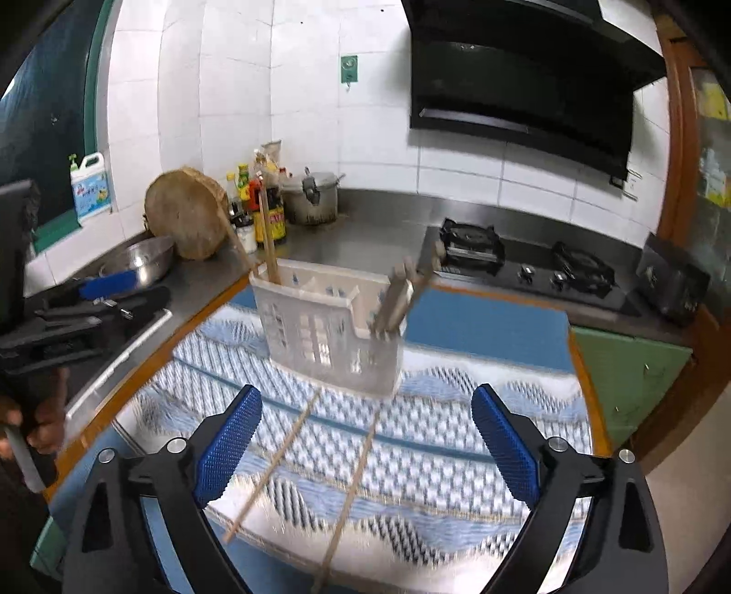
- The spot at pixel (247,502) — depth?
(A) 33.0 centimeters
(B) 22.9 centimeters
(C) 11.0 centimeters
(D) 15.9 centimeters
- B
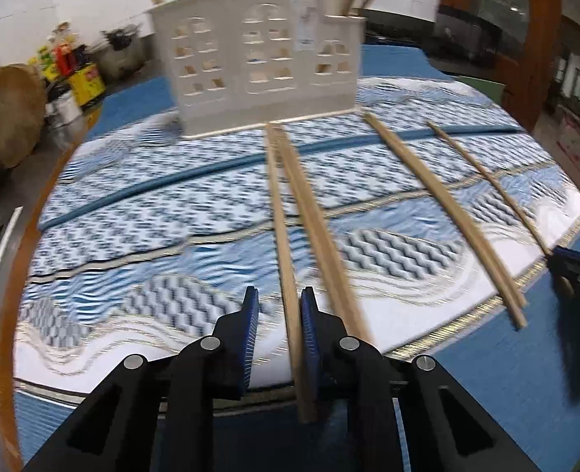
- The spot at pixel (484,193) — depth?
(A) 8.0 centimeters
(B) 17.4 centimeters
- B
